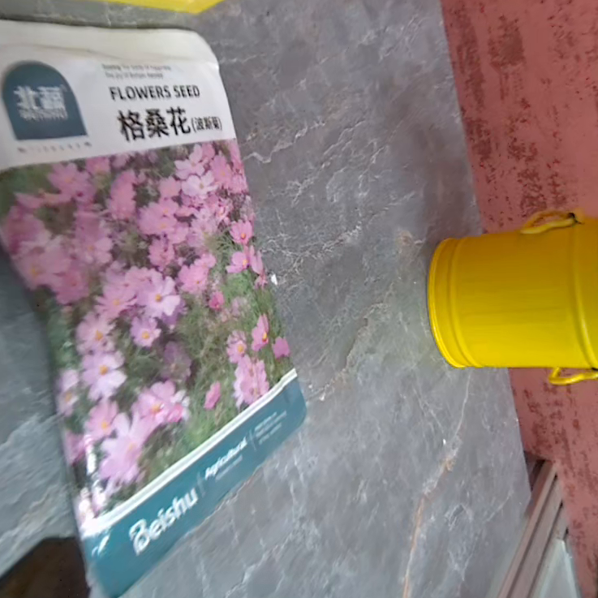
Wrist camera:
The range from the camera to the yellow bucket at (515, 288) is 34.9 centimeters.
The flowered seed bag at (93, 116) and the yellow bucket at (515, 288) sit about 26.3 centimeters from each other.
The estimated length of the flowered seed bag at (93, 116) is 17.2 centimeters.
